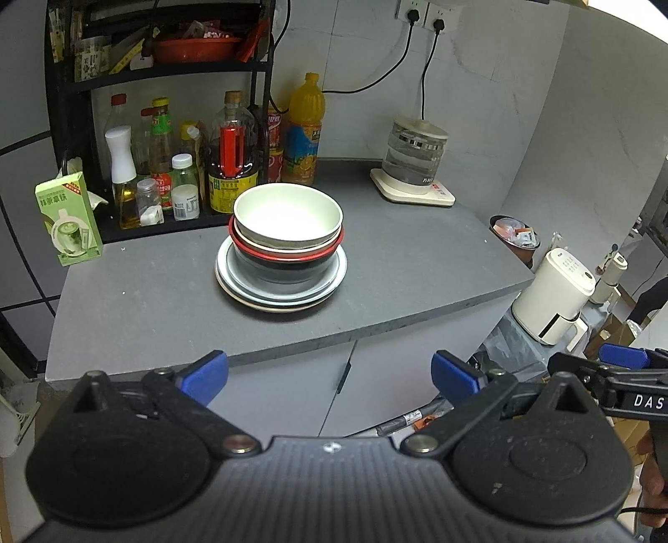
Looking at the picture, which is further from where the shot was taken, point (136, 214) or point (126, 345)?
point (136, 214)

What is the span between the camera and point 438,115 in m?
0.810

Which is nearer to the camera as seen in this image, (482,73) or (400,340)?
(400,340)

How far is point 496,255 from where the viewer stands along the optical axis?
675mm

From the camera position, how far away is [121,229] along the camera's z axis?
1.654 feet

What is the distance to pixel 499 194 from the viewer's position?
46.68 inches

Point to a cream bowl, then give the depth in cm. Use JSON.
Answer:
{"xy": [288, 215], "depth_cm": 45.1}

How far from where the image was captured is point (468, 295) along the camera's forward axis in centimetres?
54.9

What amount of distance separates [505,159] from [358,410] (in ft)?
3.539

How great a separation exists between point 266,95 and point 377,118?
39.5 centimetres

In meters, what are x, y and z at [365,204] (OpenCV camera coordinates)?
(0.088, -0.175, 0.725)

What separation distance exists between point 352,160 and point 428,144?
9.01 inches

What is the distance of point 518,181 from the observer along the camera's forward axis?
1135mm

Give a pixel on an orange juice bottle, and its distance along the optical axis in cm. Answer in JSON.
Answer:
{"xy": [304, 125], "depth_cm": 61.9}

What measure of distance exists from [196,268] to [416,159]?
0.550m

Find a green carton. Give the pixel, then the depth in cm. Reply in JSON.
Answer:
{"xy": [69, 219], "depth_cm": 38.4}

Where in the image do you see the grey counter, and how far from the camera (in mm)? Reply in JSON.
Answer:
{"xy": [166, 301], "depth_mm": 426}

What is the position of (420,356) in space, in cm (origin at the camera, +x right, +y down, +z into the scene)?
(20.0, 17.0, 64.7)

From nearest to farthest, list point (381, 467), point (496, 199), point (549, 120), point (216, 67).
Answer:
point (381, 467), point (216, 67), point (549, 120), point (496, 199)

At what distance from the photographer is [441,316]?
21.86 inches

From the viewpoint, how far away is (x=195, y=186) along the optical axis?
539mm

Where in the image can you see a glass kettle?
[415,154]
